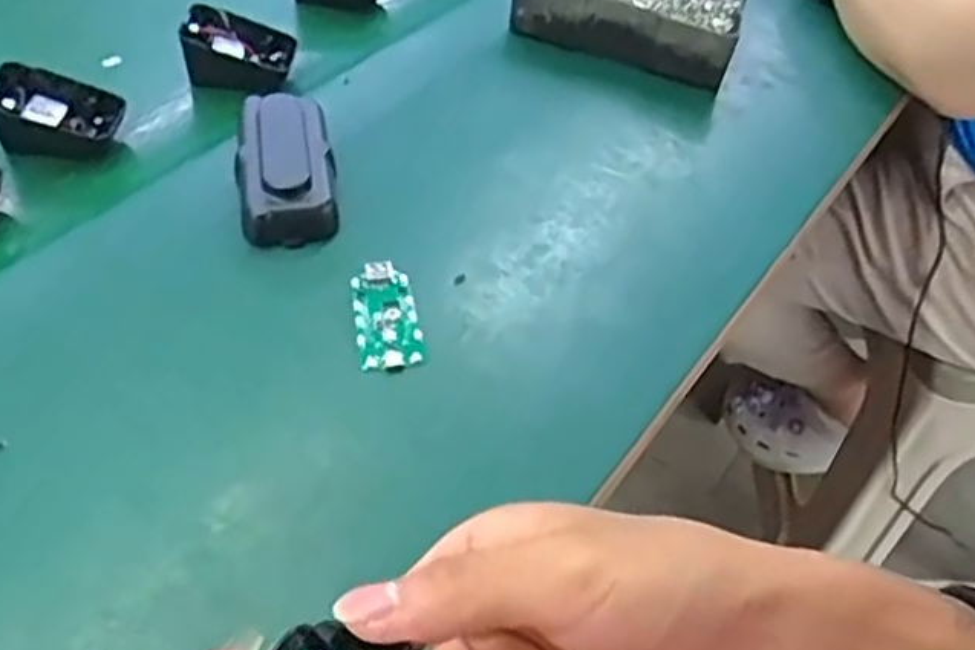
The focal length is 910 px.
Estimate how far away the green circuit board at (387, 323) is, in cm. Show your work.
Edge pixels: (373, 261), (396, 372)
Real size ≈ 5.7 cm
Apparent size = sqrt((396 - 373)^2 + (372 - 261)^2) = 113 px
Depth = focal length * real size / apparent size = 910 * 5.7 / 113 = 45.9 cm
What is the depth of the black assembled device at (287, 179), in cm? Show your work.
Edge pixels: (276, 92), (293, 247)
Real size ≈ 8.7 cm
Apparent size = sqrt((293 - 276)^2 + (247 - 92)^2) = 156 px
Depth = focal length * real size / apparent size = 910 * 8.7 / 156 = 50.7 cm
